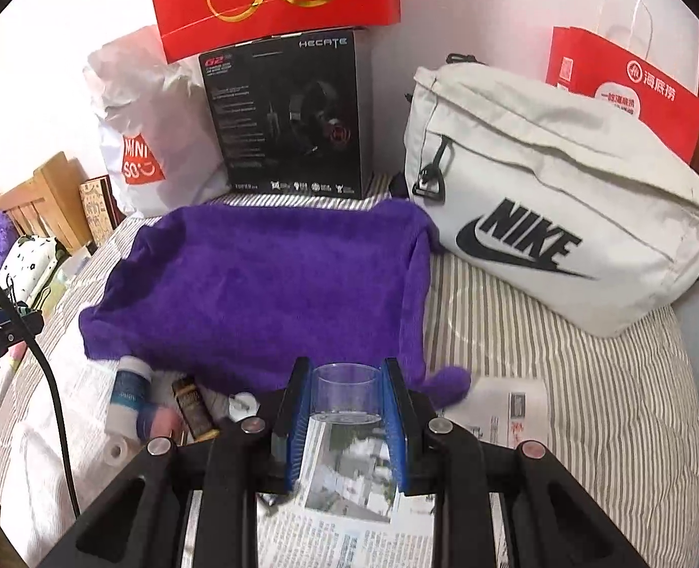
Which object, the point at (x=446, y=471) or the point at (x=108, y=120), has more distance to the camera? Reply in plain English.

Between the point at (x=446, y=471) and the point at (x=108, y=120), the more distant from the lens is the point at (x=108, y=120).

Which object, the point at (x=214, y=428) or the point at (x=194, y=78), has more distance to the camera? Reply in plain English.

Between the point at (x=214, y=428) and the point at (x=194, y=78), the more distant from the lens is the point at (x=194, y=78).

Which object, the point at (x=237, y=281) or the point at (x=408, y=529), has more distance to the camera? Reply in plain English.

Between the point at (x=237, y=281) and the point at (x=408, y=529), the more distant from the lens is the point at (x=237, y=281).

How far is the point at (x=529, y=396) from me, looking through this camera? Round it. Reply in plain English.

From the lens, the point at (x=529, y=396) is about 21 cm away.

